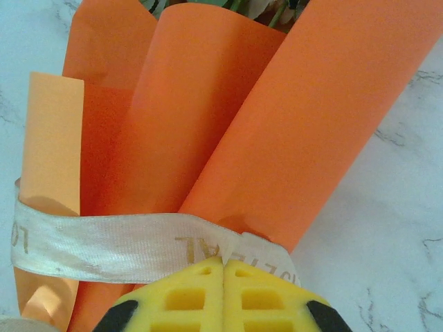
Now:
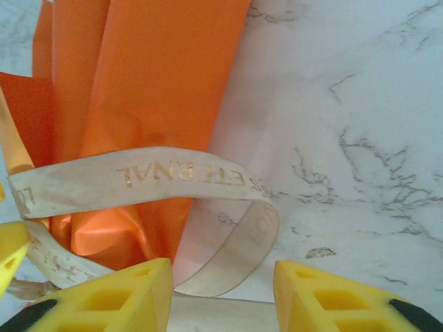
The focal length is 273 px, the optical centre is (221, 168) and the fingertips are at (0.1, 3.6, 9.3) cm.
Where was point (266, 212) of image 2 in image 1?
out of view
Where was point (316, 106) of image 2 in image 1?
[402, 253]
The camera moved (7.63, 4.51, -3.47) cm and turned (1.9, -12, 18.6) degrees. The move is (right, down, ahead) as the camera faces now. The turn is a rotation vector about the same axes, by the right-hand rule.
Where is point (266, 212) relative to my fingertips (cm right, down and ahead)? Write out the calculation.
In image 1: out of view, so can't triangulate
Depth: about 15.3 cm
Right of the camera = (x - centre x) * depth / focal length = (266 - 221) * 15.3 / 273 = 2.5 cm
Down from the camera = (y - centre y) * depth / focal length = (212 - 168) * 15.3 / 273 = 2.5 cm
Offset = (right, down, depth) - fingertips = (2.5, 2.5, 15.3) - (0.1, 3.6, 9.3) = (2.4, -1.1, 6.0) cm
Is that point where the fingertips would close? no
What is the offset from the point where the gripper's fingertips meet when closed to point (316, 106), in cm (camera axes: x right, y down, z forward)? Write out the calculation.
In image 1: (402, 253)
Lens distortion: small
Without the rotation = (402, 253) rotated by (-1.9, 12, -18.6) degrees = (526, 195)
Disparity in x = 526 - 316 = 210 px
Pixels from centre = 526 - 221 = 305 px
Depth = (focal length * move right - pixels from centre * move ahead) / disparity = (273 * 7.63 - 305 * (-3.47)) / 210 = (2082.99 - (-1058.35)) / 210 = 3141.34 / 210 = 15.0 cm
Right of the camera = (x - centre x) * depth / focal length = (316 - 221) * 15.0 / 273 = 5.2 cm
Down from the camera = (y - centre y) * depth / focal length = (106 - 168) * 15.0 / 273 = -3.4 cm
Offset = (right, down, depth) - fingertips = (5.2, -3.4, 15.0) - (0.1, 3.6, 9.3) = (5.1, -7.0, 5.7) cm
Is that point where the fingertips would close? no
